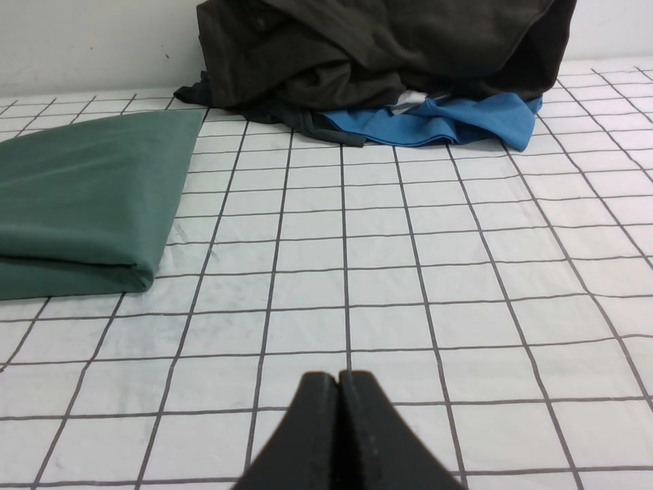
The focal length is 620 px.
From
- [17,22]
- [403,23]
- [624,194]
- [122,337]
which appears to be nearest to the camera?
[122,337]

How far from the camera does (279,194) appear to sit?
1.652 feet

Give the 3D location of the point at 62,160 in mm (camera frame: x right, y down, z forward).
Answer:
(-205, -66, 478)

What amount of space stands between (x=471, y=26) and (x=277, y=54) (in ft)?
0.611

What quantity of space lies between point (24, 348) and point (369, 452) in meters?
0.326

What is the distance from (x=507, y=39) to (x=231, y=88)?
0.269 m

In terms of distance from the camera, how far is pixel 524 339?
0.344 m

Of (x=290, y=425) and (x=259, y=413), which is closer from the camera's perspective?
(x=290, y=425)

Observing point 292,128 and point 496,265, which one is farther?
point 292,128

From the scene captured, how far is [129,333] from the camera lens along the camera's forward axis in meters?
0.361

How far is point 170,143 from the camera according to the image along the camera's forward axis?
494mm

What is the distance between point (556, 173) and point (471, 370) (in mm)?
248

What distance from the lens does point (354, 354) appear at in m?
0.339

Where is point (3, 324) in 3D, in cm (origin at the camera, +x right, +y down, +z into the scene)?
(-19.7, 4.9, 37.5)

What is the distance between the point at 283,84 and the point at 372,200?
7.74 inches

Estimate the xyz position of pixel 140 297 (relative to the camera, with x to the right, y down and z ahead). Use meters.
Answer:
(-0.119, 0.034, 0.392)

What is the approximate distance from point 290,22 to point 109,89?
0.271 m

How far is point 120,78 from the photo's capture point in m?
0.749

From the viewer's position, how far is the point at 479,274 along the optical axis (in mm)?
397

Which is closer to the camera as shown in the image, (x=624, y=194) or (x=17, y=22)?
(x=624, y=194)

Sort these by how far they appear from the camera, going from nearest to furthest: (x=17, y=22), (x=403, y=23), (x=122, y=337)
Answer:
(x=122, y=337) < (x=403, y=23) < (x=17, y=22)

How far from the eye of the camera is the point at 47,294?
395 mm

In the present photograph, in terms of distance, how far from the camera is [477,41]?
55.3 cm
